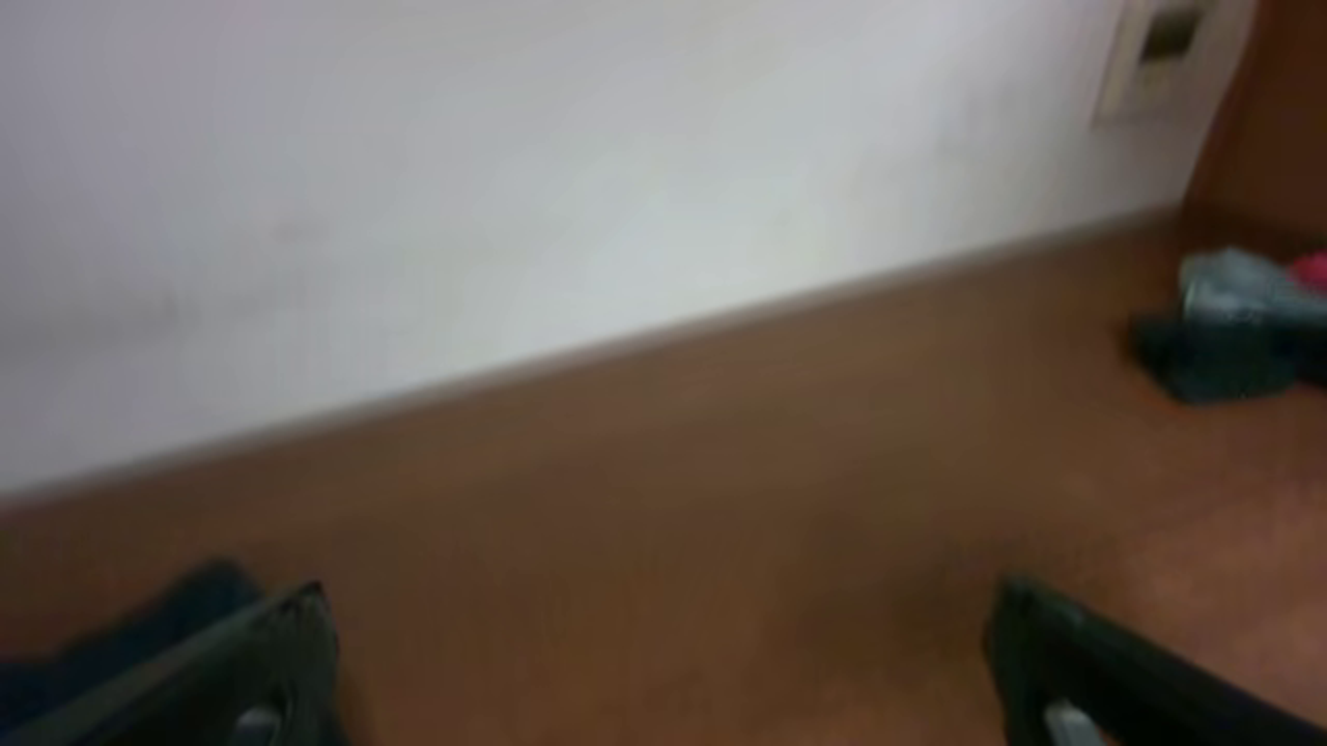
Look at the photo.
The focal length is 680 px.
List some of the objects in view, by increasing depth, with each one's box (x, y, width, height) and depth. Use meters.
1. dark blue cloth: [0, 562, 261, 174]; 0.417 m
2. dark gray cloth: [1130, 317, 197, 87]; 0.567 m
3. white wall switch: [1097, 0, 118, 120]; 0.772 m

